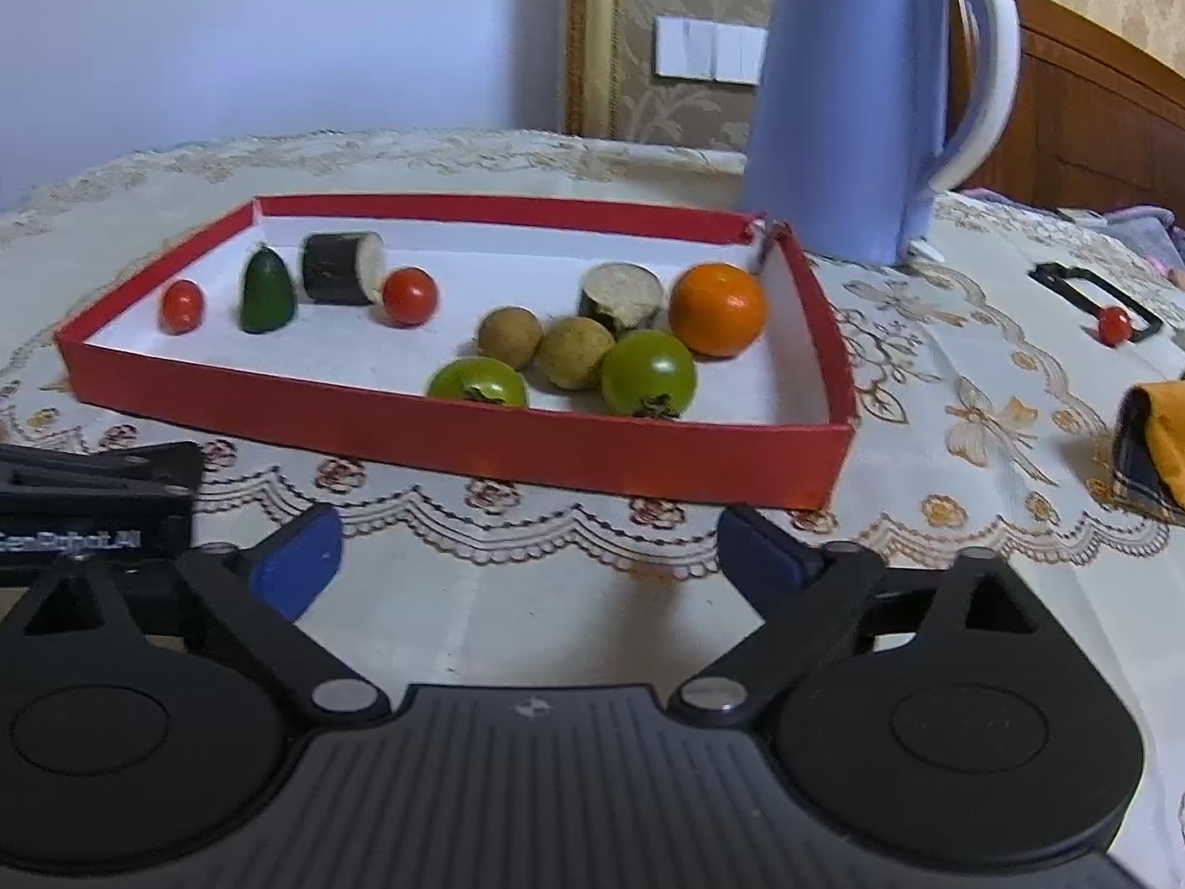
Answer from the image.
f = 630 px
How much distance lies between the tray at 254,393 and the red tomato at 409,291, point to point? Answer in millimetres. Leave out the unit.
97
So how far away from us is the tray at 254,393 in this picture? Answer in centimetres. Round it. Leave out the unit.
20
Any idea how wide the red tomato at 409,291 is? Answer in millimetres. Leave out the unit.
26
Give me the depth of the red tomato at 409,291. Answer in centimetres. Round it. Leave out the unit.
28
